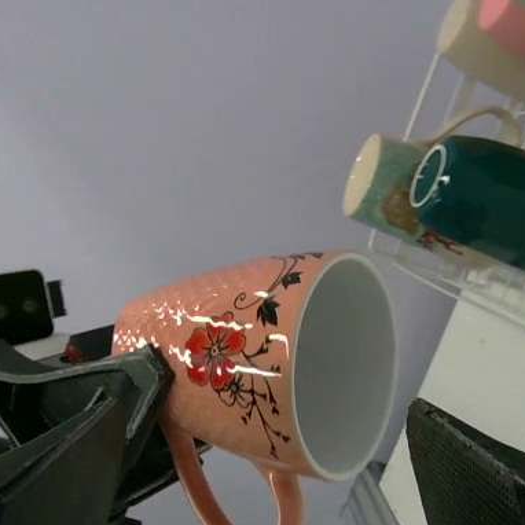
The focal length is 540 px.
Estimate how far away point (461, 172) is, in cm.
36.4
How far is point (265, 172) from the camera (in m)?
0.596
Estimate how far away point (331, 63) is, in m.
0.566
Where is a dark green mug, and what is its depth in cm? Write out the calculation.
Position in the image: (505, 201)
Endpoints: (482, 252), (523, 150)
Size in the image = √((523 - 482)² + (252 - 150)²) = 110 px
Physical size ≈ 7.4 cm
Depth = focal length · physical size / size in the image = 540 · 7.4 / 110 = 36.3 cm
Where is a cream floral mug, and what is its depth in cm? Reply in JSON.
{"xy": [384, 186], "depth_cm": 43.9}
